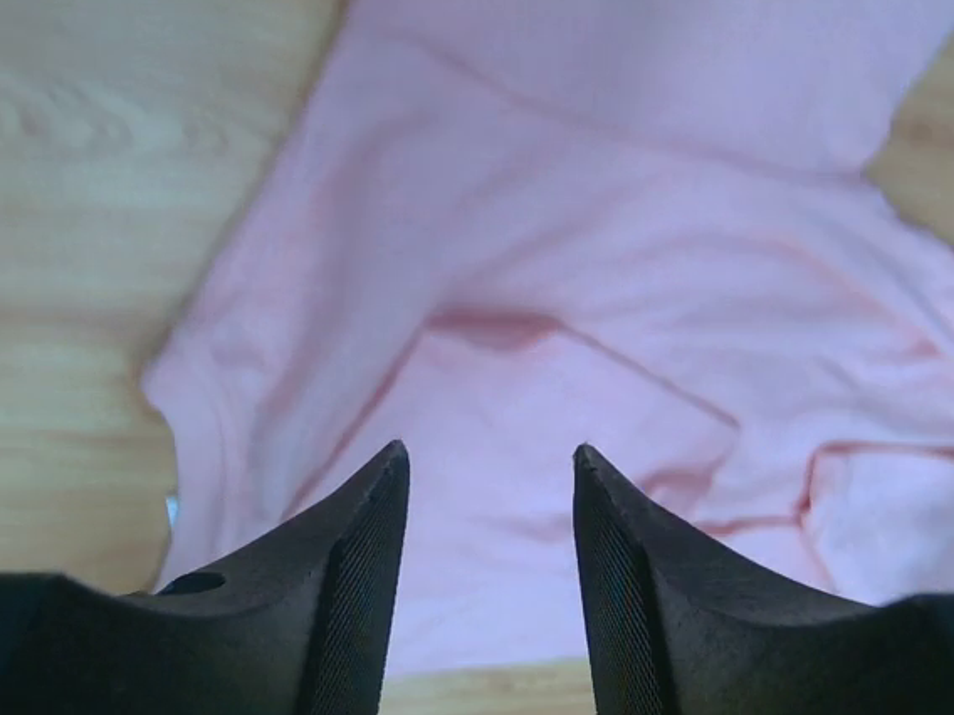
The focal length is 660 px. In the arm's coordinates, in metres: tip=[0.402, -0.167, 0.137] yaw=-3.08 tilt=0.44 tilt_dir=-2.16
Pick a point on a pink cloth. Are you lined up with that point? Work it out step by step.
Pink cloth: at (568, 210)
Where the gripper would land: (402, 267)
Error right in the picture ≈ 0.068 m
Error up in the picture ≈ 0.018 m
Picture right, in the arm's axes = (cos(yaw), sin(yaw)) = (cos(-3.08), sin(-3.08)) = (-0.998, -0.062)
Picture up, in the arm's axes = (-sin(yaw), cos(yaw)) = (0.062, -0.998)
Move = error right × picture right + error up × picture up = 0.068 × (-0.998, -0.062) + 0.018 × (0.062, -0.998) = (-0.067, -0.022) m
Target = tip + move = (0.402, -0.167) + (-0.067, -0.022) = (0.335, -0.189) m
Distance to move = √((-0.067)² + (-0.022)²) = 0.071 m
Lined up (within 0.02 m)? 0.071 ≥ 0.02, so no
